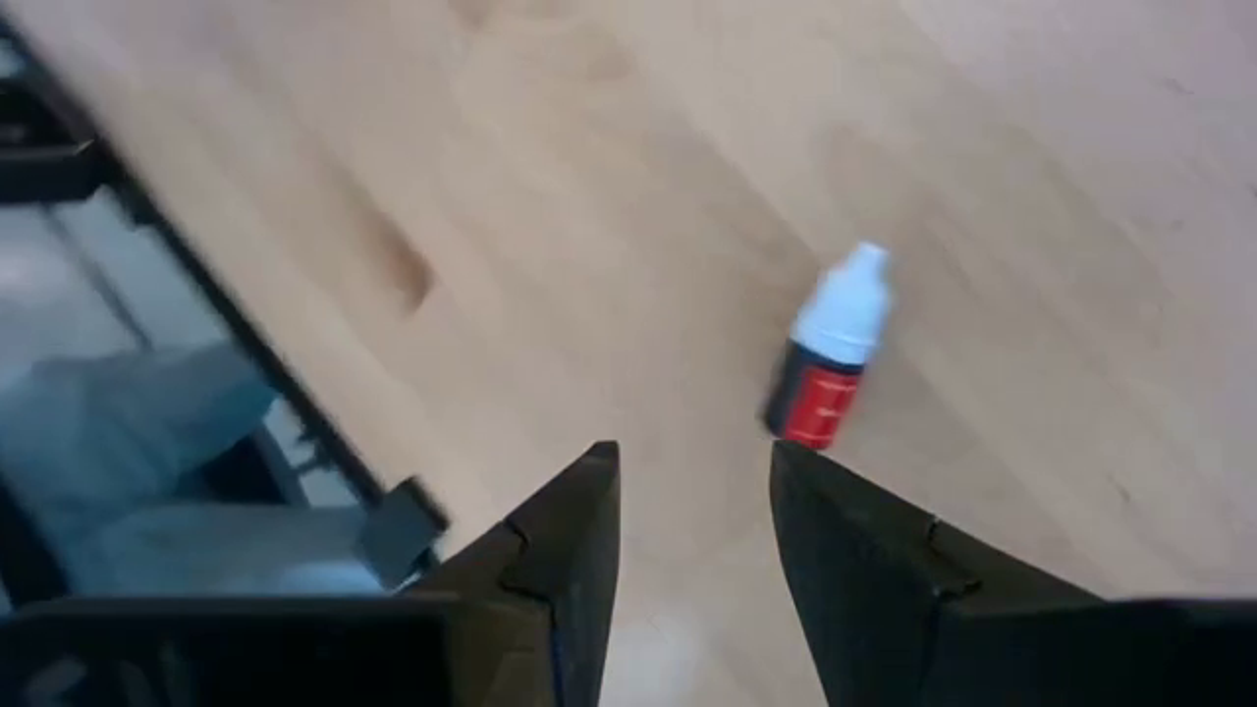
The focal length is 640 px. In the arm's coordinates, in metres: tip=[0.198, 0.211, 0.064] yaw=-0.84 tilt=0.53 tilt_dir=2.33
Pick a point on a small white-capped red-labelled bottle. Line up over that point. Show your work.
Small white-capped red-labelled bottle: at (825, 370)
Where the gripper would land: (781, 370)
Offset right in the picture ~ 0.010 m
Offset up in the picture ~ 0.002 m
Picture right, in the arm's axes = (cos(yaw), sin(yaw)) = (cos(-0.84), sin(-0.84)) = (0.667, -0.745)
Picture up, in the arm's axes = (-sin(yaw), cos(yaw)) = (0.745, 0.667)
Move = offset right * picture right + offset up * picture up = 0.010 * (0.667, -0.745) + 0.002 * (0.745, 0.667) = (0.008, -0.006) m
New position = tip + move = (0.198, 0.211) + (0.008, -0.006) = (0.206, 0.205) m
Length of the move = sqrt(0.008**2 + (-0.006)**2) = 0.010 m
Lined up to begin with (within 0.02 m)? 0.010 < 0.02, so yes
